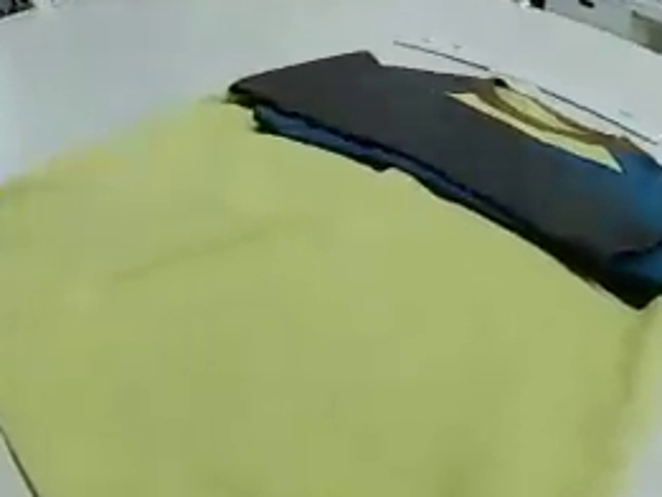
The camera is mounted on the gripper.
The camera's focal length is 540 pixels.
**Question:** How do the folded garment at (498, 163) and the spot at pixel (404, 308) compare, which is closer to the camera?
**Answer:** The spot at pixel (404, 308)

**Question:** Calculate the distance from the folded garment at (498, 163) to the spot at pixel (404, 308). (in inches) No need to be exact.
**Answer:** About 6 inches

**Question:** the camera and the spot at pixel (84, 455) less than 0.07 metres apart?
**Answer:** No

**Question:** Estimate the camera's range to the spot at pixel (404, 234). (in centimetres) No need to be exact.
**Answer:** About 25 centimetres

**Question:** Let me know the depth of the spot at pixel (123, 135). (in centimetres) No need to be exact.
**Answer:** About 36 centimetres

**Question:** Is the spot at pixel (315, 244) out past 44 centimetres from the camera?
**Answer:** No

